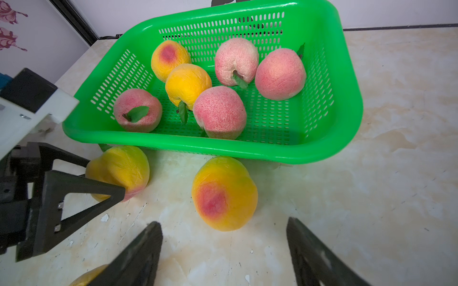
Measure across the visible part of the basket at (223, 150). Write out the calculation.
True size ≈ 38.0 cm
Opposite edges: (84, 82), (357, 82)
Size in the image = 357 - 84 = 273 px
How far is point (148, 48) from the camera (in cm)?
34.6
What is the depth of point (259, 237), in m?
0.196
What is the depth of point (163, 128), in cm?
30.8
